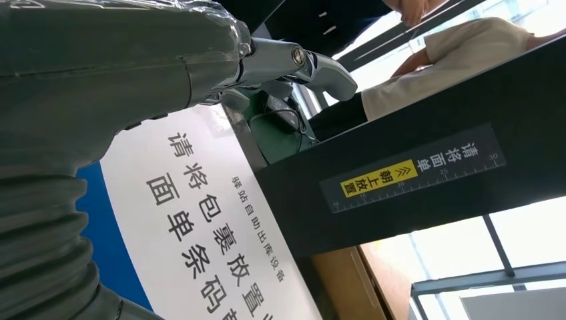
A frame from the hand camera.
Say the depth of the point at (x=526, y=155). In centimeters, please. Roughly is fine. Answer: 28 cm
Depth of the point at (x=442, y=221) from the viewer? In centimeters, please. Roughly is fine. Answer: 33 cm
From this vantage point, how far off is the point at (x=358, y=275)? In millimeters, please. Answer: 450 mm
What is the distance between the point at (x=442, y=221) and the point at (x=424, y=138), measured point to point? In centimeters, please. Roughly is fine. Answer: 10 cm
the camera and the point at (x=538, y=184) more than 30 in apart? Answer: nope
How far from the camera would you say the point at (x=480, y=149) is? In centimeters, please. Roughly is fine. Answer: 29 cm
